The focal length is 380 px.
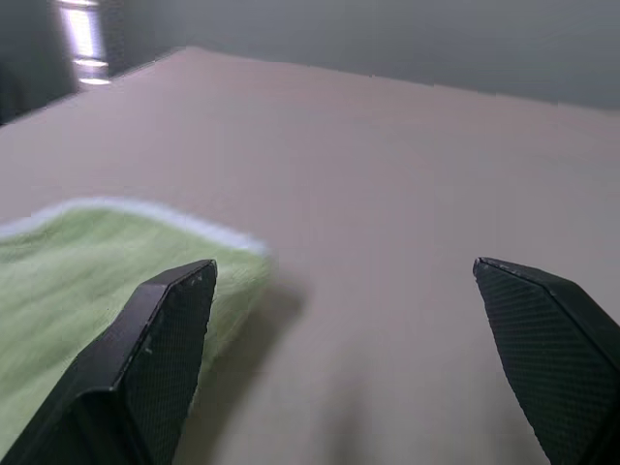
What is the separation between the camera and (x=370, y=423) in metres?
0.17

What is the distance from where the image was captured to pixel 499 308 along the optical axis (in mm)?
92

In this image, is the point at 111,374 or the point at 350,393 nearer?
the point at 111,374

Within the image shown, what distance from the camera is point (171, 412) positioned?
7.0cm

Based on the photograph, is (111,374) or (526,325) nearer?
(111,374)

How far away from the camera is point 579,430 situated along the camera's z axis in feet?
0.21

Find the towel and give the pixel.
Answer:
[88, 281]

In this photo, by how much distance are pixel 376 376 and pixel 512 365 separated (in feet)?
0.36

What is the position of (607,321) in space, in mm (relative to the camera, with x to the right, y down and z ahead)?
(52, 16, 66)

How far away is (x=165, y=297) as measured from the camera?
72mm

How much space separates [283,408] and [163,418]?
0.12 m

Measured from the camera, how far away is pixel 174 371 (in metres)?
0.07

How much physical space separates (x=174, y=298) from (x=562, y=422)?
0.08 m

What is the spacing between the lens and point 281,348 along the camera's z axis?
197mm

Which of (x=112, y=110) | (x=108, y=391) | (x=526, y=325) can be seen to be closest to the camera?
(x=108, y=391)

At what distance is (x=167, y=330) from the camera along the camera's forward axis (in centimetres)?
7.0

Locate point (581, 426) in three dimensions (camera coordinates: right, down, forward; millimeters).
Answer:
(46, 34, 64)

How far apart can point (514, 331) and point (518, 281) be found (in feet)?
0.04
